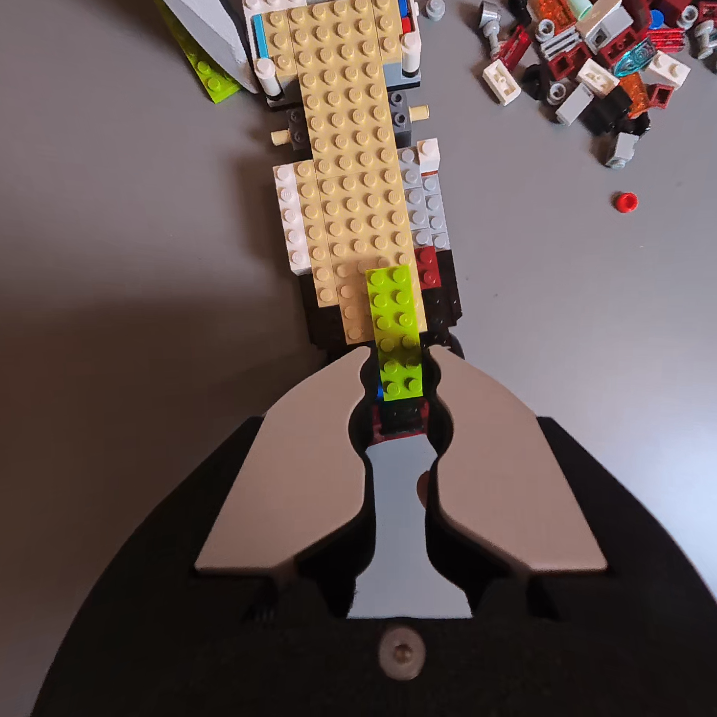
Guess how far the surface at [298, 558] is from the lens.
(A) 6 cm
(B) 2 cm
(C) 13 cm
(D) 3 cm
A
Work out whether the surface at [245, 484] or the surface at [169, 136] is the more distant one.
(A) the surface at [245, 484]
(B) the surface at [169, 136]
B
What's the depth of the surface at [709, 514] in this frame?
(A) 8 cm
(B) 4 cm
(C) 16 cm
C
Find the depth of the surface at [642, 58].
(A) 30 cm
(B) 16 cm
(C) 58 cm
B
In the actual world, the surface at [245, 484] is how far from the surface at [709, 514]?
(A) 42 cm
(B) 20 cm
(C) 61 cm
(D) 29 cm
B
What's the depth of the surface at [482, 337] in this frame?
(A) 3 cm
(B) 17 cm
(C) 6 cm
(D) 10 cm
B
